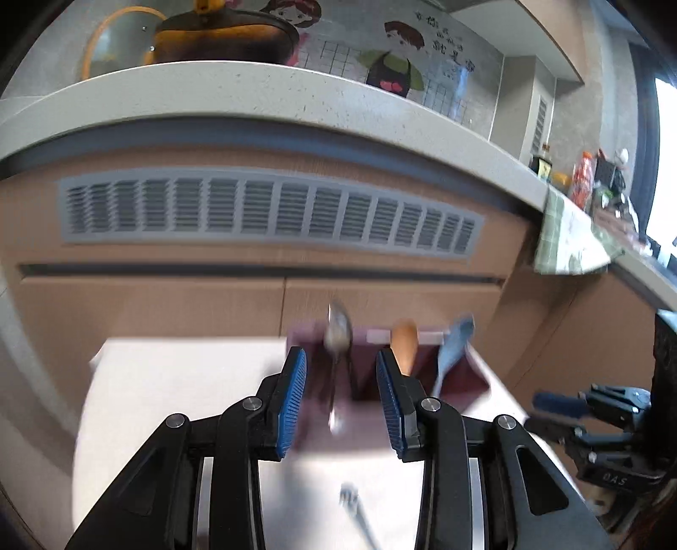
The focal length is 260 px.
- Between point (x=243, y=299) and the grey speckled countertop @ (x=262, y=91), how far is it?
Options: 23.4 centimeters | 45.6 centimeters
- 23.4 centimeters
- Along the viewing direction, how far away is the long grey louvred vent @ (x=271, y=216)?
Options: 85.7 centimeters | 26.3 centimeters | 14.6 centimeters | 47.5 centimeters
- 26.3 centimeters
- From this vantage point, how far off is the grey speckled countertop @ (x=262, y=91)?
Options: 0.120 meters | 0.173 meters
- 0.173 meters
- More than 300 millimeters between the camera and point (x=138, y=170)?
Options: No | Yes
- No
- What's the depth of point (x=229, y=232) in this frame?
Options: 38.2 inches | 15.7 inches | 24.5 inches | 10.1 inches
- 10.1 inches
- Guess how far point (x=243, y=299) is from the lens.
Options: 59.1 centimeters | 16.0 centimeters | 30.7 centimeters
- 30.7 centimeters
